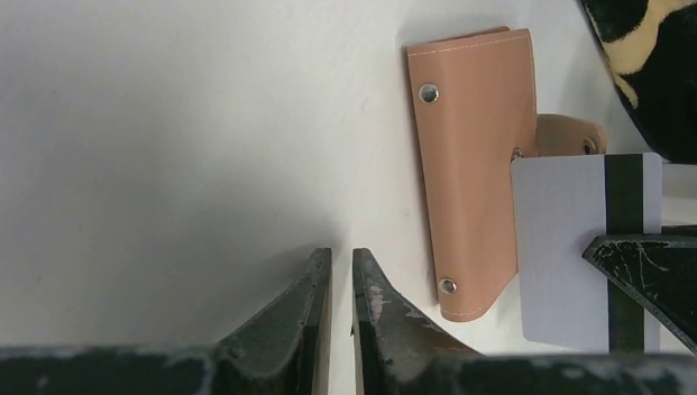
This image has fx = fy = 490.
Checking the point at [480, 60] against the point at [172, 106], the farther from the camera turns out to be the point at [480, 60].
Measured from the camera, the point at [323, 176] sits behind the point at [227, 158] by 2.4 cm.
The point at [569, 227] lies at roughly 19.7 cm from the camera.
Checking the point at [365, 265] against the point at [322, 204], the one with less depth is the point at [365, 265].
